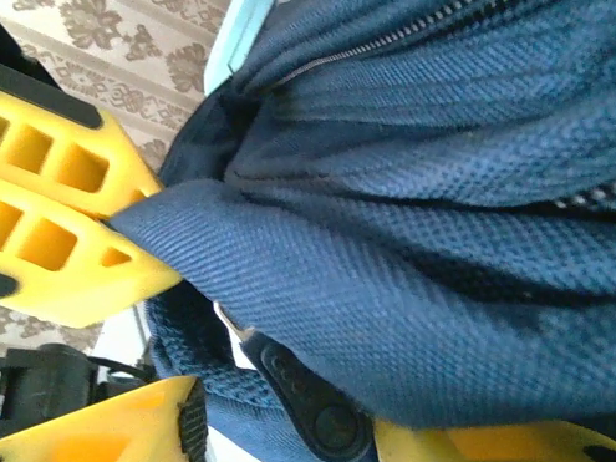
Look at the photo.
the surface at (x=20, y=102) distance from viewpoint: 4 inches
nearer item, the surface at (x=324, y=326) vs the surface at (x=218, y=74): the surface at (x=324, y=326)
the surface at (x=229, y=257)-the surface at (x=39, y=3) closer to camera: the surface at (x=229, y=257)
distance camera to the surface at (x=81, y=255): 4 inches
